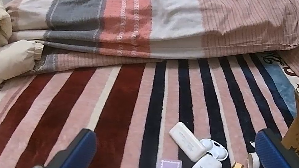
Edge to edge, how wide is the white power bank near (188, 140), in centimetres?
approximately 3.5 centimetres
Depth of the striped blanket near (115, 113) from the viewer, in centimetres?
approximately 40.6 centimetres
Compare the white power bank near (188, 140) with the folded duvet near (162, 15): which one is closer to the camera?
the white power bank
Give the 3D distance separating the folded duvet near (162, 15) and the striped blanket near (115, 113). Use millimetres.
approximately 328 millimetres
